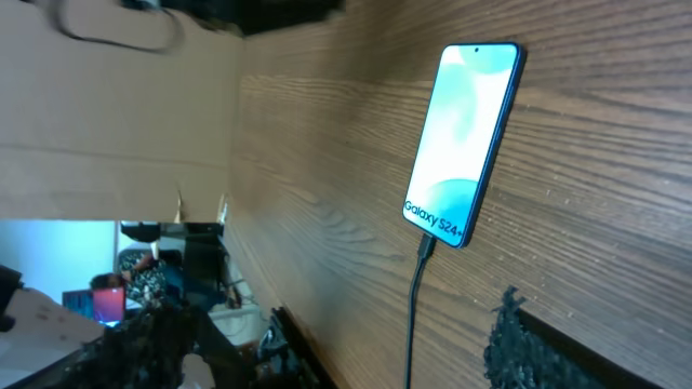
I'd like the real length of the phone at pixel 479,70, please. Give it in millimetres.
about 155 millimetres
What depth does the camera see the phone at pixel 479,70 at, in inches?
about 10 inches
